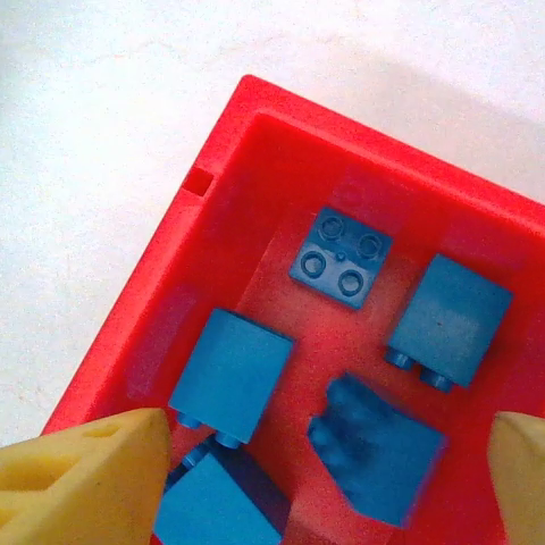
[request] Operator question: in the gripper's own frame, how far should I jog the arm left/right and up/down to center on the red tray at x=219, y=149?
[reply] 31 mm to the left; 48 mm up
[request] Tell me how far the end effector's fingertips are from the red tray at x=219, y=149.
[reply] 79 mm
